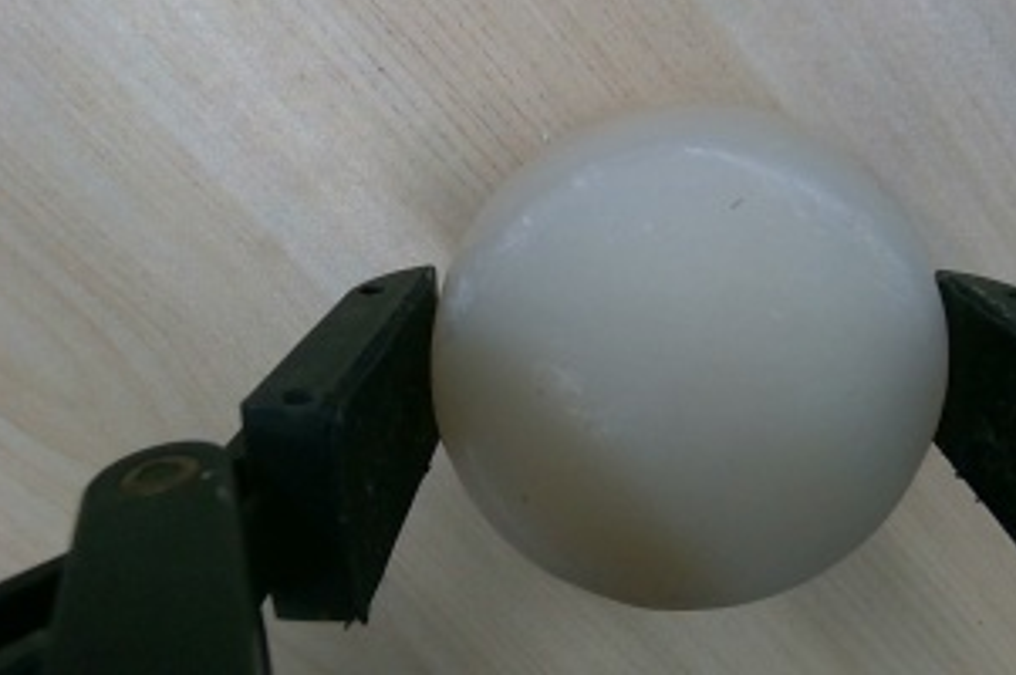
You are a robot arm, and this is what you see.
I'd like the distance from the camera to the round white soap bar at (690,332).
7.7 centimeters.

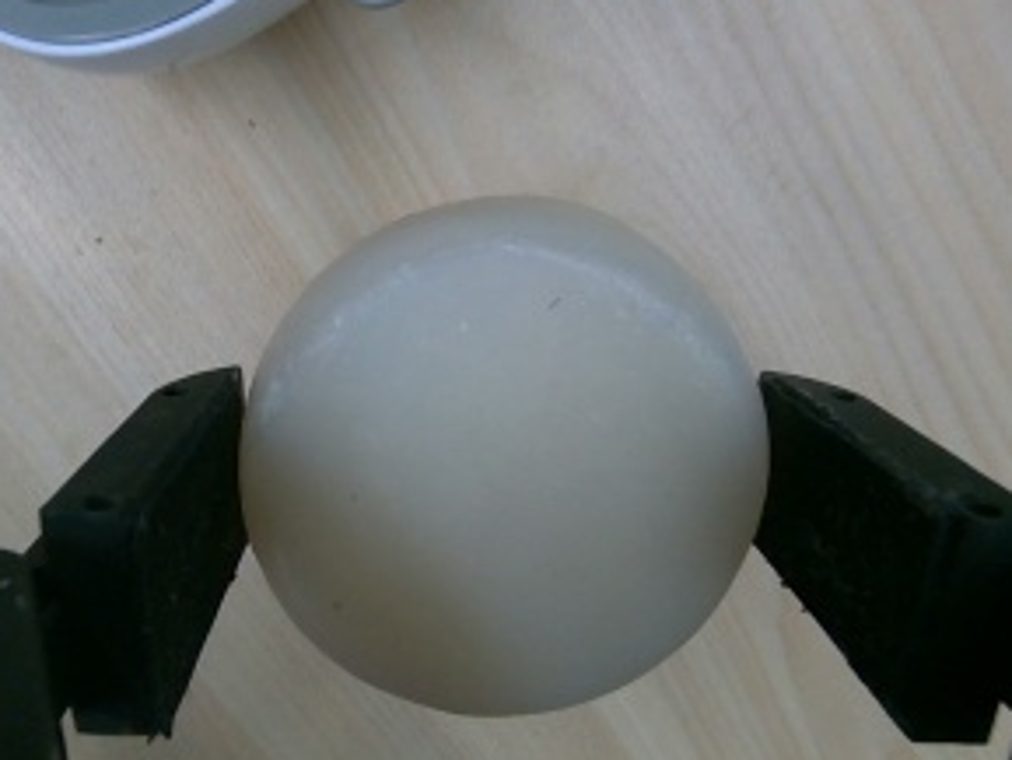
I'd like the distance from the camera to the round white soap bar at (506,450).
7.9 centimeters.

